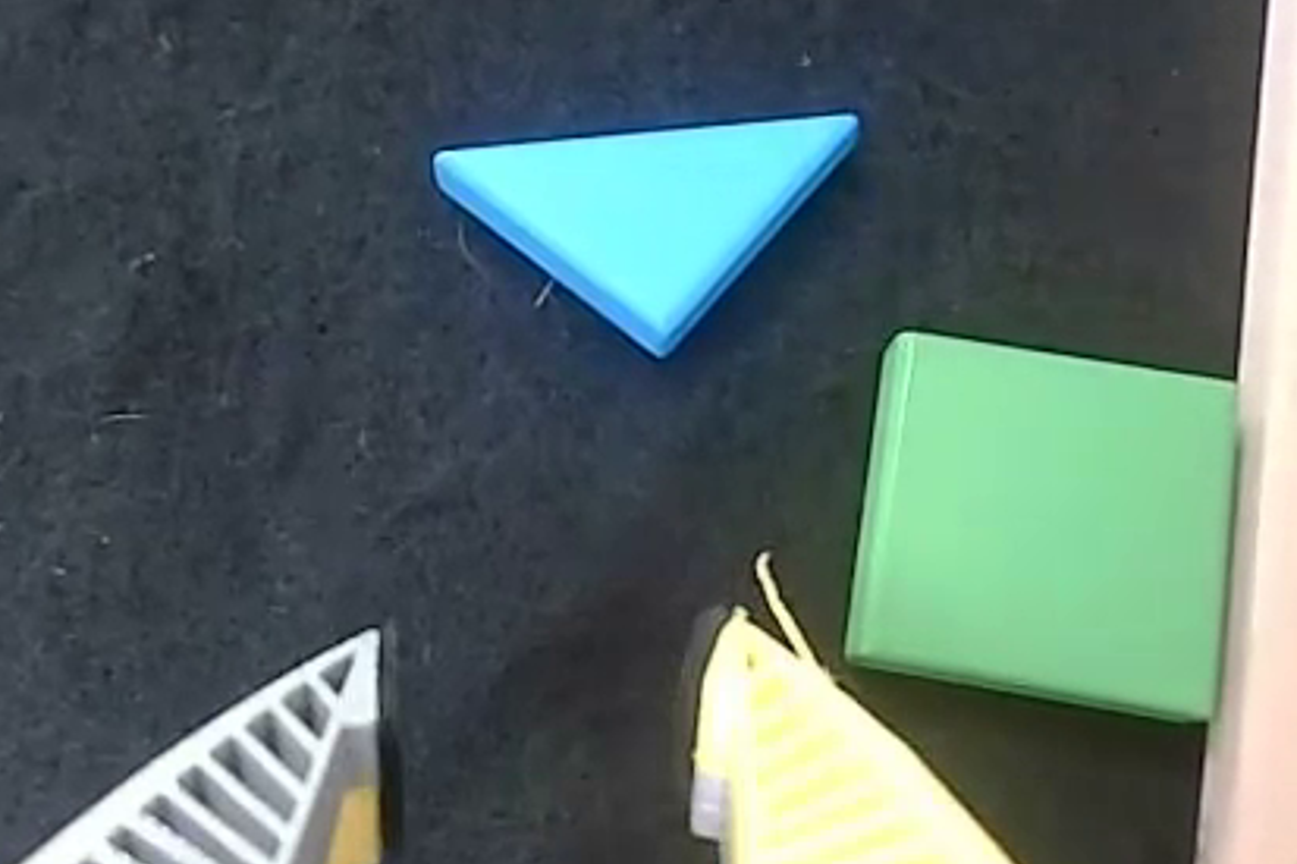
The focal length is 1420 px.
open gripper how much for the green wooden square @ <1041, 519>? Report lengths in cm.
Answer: 3.5 centimeters
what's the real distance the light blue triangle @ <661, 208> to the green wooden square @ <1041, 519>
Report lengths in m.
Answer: 0.052 meters
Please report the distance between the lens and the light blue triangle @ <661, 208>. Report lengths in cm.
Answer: 15.9 centimeters
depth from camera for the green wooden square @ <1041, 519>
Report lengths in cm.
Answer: 14.5 centimeters
